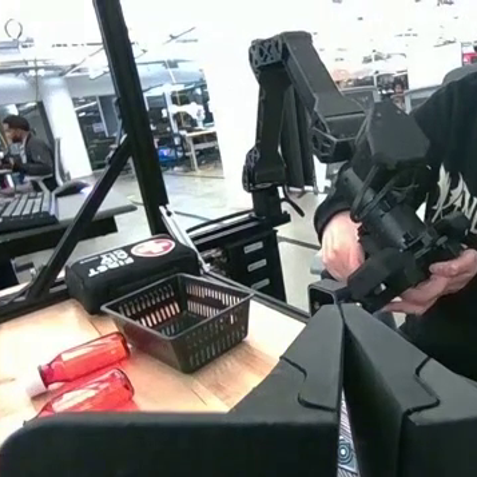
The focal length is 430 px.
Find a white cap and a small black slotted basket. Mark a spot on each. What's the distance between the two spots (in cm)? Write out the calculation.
White cap: at (35, 386), depth ≈ 45.5 cm
Small black slotted basket: at (181, 318), depth ≈ 57.7 cm
Difference across the image ≈ 13.2 cm
Depth difference = 57.7 − 45.5 = 12.2 cm
Distance = √(difference across the image² + depth difference²) = √(13.2² + 12.2²) = 18.0 cm
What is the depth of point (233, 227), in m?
0.927
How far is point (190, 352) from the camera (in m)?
0.442
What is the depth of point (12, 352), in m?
0.550
